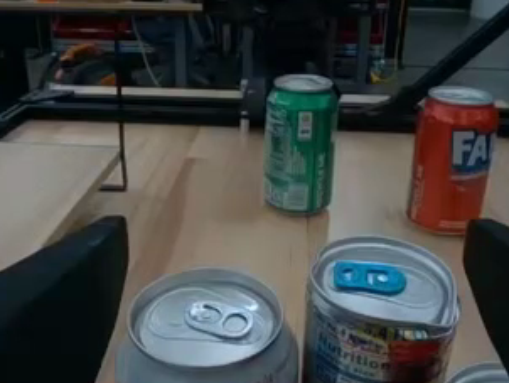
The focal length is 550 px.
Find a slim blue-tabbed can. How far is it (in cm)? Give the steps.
Position in the image: (380, 338)
Edge pixels: (305, 340), (448, 348)
Size in the image = sqrt((448 - 305)**2 + (348 - 340)**2) = 143 px
Actual size ~ 4.8 cm
Depth = focal length * actual size / size in the image = 550 * 4.8 / 143 = 18.5 cm
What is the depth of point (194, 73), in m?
3.558
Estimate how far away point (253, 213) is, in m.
0.520
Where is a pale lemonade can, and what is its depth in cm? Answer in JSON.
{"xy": [209, 368], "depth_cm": 17.2}
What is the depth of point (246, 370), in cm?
17.7
